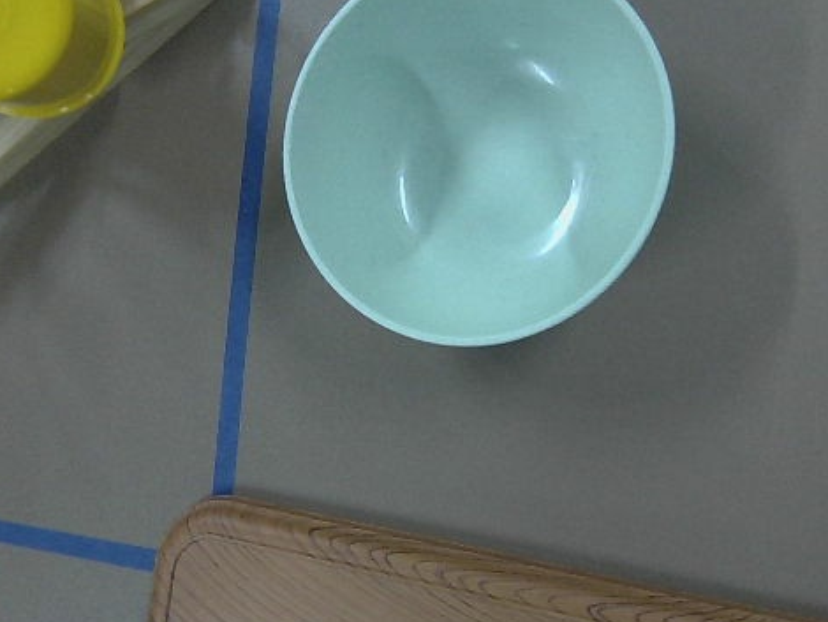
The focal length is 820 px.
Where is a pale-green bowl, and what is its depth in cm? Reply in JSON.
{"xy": [481, 129], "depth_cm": 32.5}
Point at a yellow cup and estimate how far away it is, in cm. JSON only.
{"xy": [23, 6], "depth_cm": 27.6}
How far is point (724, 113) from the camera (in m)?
0.307
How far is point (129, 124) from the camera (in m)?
0.373
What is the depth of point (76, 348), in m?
0.374
